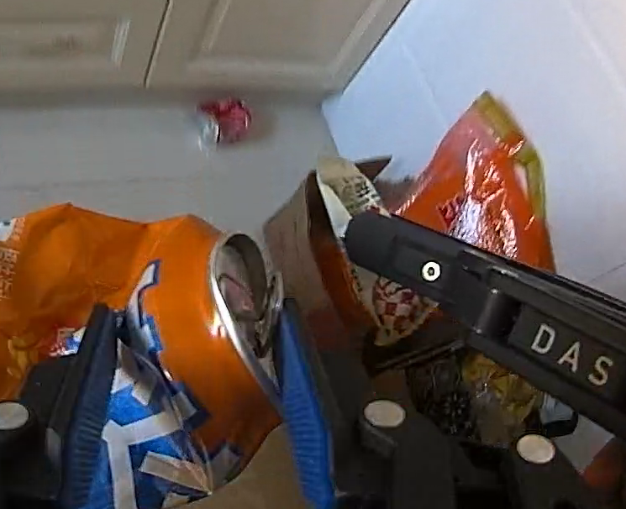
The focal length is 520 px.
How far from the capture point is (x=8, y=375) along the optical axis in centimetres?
11.6

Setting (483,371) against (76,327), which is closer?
(76,327)

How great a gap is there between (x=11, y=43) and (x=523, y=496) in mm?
798

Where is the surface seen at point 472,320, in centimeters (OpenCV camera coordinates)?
(4.2, 1.8, 13.0)

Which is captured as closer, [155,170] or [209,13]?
[209,13]

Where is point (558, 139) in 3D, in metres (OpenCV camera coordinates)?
(0.336, -0.139, 0.627)

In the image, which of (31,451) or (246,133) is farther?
(246,133)

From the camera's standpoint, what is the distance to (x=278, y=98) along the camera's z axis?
3.371 feet

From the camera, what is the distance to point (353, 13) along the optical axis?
81.0 centimetres

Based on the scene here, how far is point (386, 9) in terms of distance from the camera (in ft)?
2.709

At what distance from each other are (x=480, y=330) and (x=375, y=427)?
57mm

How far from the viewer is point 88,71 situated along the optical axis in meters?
0.742

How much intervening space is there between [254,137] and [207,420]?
3.065 feet

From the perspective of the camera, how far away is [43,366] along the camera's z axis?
88mm

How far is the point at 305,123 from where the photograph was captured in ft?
3.511

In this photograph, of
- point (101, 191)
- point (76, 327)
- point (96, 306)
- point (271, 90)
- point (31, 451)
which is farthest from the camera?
point (271, 90)

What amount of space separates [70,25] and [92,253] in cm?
66.0

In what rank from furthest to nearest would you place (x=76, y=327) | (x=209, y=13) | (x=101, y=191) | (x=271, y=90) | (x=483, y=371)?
1. (x=271, y=90)
2. (x=101, y=191)
3. (x=209, y=13)
4. (x=483, y=371)
5. (x=76, y=327)

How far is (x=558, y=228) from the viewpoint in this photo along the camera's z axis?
0.649m

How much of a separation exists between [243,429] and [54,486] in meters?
0.052

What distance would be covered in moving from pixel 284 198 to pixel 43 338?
86.7cm

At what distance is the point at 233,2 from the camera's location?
70.1cm

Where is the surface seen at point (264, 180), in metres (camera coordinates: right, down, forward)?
(-0.092, -0.141, 0.974)
